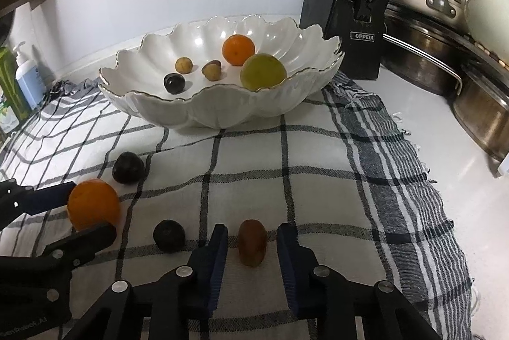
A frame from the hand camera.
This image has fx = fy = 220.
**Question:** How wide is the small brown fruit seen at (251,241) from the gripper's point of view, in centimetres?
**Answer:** 1.7 centimetres.

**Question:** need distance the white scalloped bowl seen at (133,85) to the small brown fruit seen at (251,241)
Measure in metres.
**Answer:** 0.242 metres.

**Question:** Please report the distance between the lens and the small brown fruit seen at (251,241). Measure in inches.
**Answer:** 4.9 inches.

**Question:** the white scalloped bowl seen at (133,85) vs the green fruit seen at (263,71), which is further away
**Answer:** The white scalloped bowl.

